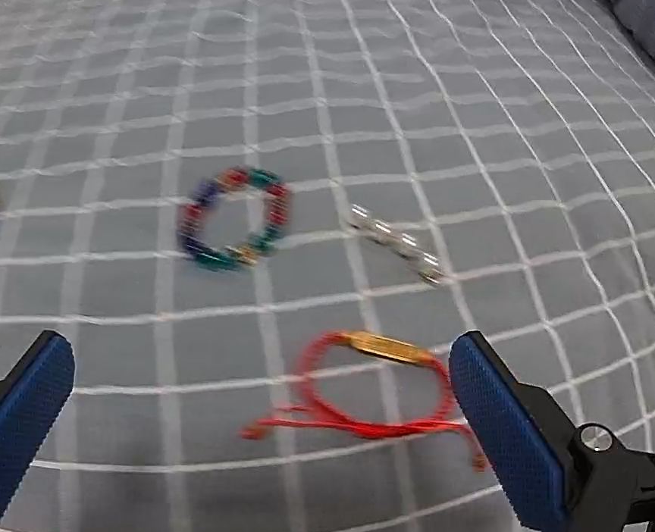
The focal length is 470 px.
Does the spot at column 256, row 270 or the spot at column 561, row 207 sit farther from the camera?
The spot at column 561, row 207.
What's the depth of the spot at column 195, row 31 in this frame?
36.3 cm.
Work out how far the spot at column 561, row 207 is from the spot at column 474, row 159.
6.8 cm.
Let me know whether the spot at column 600, row 75 is farther from the camera than 30 cm.
Yes.
From the camera, how far is the spot at column 630, row 216?
27.6 cm.
How far does the spot at column 17, row 103 lie from the point of view of this shot?
29.4 cm.
Tell me the distance from the camera to the spot at column 474, row 159.
29.6 cm.
